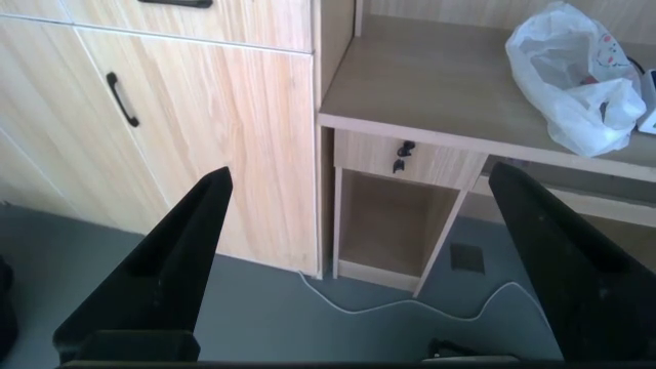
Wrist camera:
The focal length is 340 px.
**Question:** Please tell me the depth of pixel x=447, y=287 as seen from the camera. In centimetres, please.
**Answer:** 110cm.

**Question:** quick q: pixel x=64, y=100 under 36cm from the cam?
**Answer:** No.

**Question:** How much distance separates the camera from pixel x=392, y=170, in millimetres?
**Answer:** 684mm.

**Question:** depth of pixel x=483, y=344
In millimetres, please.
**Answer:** 996mm.

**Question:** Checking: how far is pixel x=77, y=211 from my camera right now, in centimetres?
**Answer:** 111cm.

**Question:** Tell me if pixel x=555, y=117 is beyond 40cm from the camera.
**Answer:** Yes.

